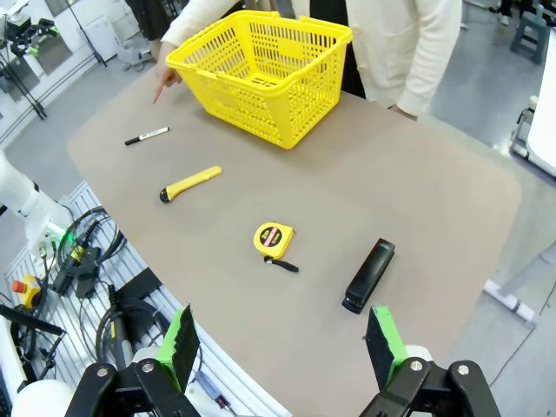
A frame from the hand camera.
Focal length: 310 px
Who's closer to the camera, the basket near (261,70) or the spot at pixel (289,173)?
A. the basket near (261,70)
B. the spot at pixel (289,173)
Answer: B.
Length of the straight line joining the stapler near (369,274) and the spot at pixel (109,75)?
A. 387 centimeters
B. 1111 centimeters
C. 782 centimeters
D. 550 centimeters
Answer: A.
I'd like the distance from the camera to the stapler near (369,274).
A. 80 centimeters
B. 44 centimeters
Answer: B.
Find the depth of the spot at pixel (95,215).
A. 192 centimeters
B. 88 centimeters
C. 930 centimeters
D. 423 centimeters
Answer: B.
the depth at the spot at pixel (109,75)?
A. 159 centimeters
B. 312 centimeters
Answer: B.
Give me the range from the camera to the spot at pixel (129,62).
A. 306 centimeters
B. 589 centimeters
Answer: A.
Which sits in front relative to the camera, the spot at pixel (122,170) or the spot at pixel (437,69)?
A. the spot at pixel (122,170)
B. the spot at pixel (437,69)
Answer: B.
